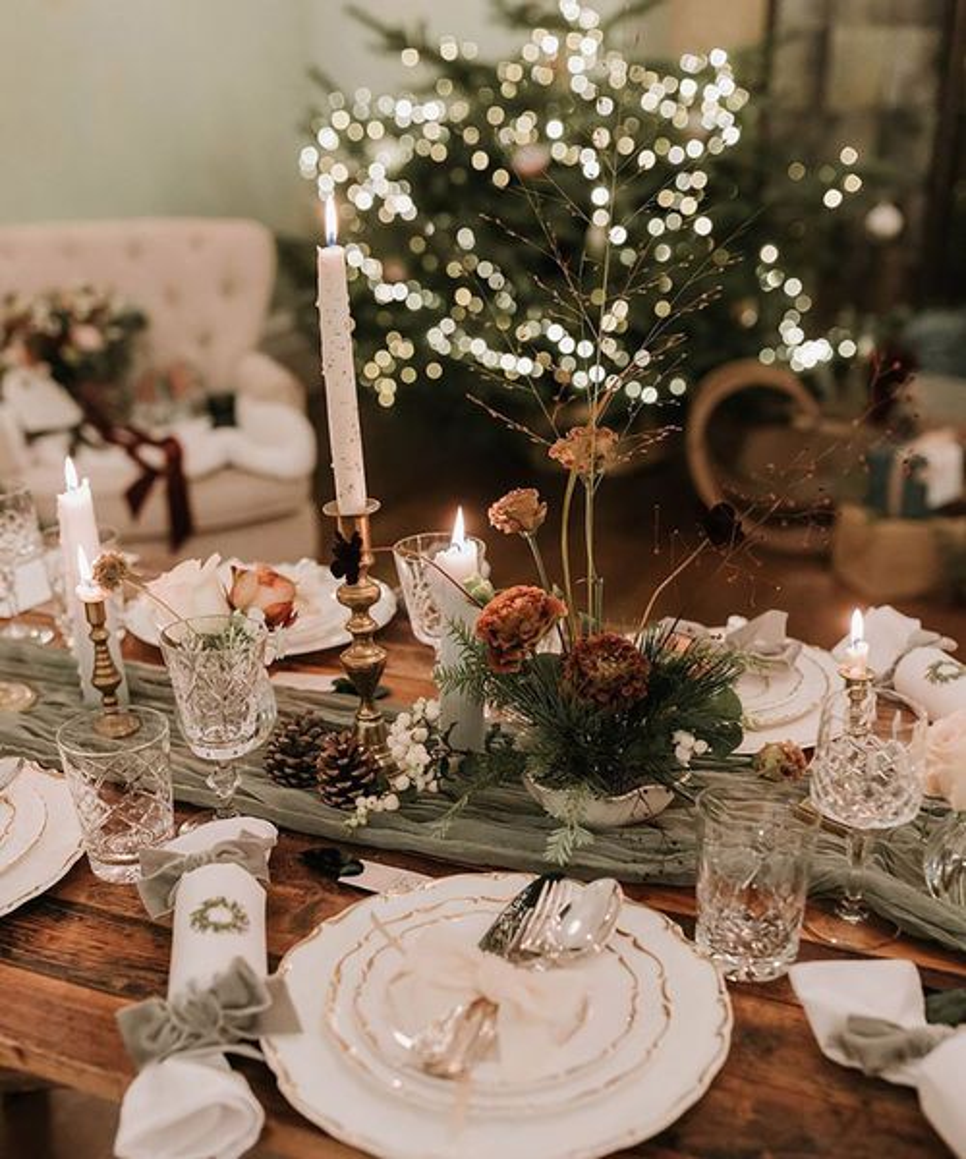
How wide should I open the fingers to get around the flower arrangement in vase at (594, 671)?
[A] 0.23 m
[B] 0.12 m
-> [A]
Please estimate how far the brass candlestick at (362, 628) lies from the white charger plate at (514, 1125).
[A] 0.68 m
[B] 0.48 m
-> [B]
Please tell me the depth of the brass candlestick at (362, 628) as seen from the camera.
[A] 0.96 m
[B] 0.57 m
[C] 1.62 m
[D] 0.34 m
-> [C]
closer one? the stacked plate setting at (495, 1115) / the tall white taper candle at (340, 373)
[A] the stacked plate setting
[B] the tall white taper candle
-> [A]
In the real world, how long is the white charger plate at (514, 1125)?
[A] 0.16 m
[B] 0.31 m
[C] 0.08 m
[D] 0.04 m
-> [B]
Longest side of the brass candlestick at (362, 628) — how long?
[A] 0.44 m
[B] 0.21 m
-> [B]
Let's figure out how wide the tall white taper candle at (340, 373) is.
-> 0.02 m
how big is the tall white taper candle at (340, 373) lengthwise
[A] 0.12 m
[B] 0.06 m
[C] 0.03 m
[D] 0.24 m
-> [D]
